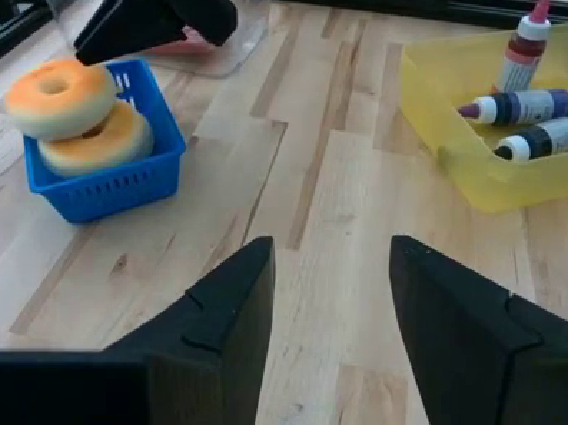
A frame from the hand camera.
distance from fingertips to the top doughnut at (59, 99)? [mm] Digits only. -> 307
